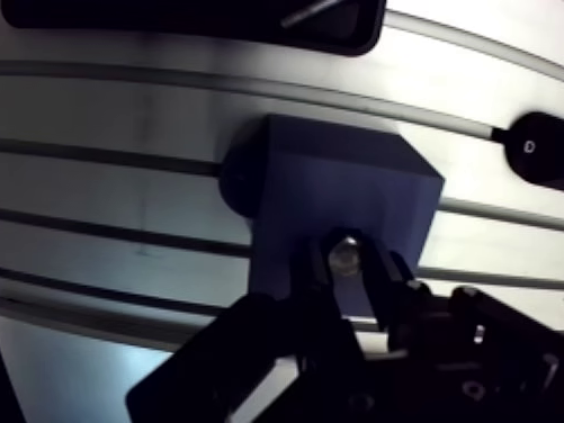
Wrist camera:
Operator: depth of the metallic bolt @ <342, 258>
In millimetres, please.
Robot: 175
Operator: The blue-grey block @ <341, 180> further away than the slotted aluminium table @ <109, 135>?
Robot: No
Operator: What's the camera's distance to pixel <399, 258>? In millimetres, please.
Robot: 168
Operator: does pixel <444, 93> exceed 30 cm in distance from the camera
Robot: No
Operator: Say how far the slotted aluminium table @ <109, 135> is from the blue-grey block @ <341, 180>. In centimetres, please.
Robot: 13.9
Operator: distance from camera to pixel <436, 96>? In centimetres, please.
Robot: 22.6
